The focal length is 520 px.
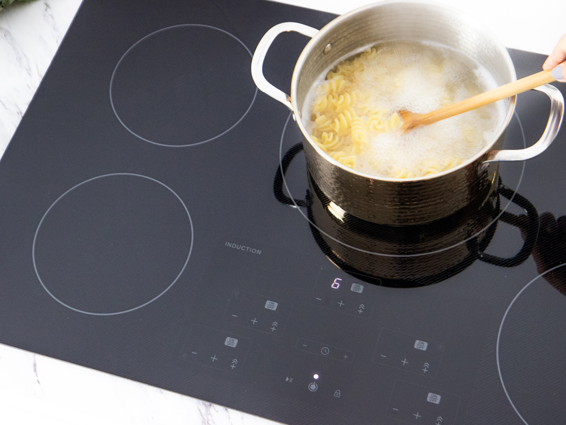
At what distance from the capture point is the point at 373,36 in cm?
74

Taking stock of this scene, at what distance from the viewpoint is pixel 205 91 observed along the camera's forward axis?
83 centimetres

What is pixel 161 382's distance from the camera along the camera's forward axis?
0.66 metres

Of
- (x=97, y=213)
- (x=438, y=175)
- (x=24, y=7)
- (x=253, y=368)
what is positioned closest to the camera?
(x=438, y=175)

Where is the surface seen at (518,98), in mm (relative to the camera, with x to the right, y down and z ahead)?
(353, -170, 772)

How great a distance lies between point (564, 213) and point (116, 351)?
62 centimetres

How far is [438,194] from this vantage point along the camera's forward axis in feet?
1.93

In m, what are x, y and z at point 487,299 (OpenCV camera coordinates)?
(0.26, 0.11, 0.65)

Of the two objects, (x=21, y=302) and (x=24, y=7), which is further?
(x=24, y=7)

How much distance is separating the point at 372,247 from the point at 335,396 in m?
0.20

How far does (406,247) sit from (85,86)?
58cm

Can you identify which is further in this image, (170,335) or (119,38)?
(119,38)

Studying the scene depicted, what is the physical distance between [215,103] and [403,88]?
29 centimetres

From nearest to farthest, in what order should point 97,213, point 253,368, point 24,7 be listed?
point 253,368 < point 97,213 < point 24,7

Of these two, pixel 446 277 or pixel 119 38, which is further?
pixel 119 38

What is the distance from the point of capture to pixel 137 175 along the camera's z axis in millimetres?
784

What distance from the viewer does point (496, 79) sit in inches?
27.1

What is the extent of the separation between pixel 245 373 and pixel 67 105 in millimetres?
523

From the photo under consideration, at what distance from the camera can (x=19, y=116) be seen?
86cm

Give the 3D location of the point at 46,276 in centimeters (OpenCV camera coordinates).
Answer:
(-33, 9, 73)

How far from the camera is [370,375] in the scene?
2.06 ft

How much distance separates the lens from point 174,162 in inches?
31.0

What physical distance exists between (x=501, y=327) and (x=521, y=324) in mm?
26
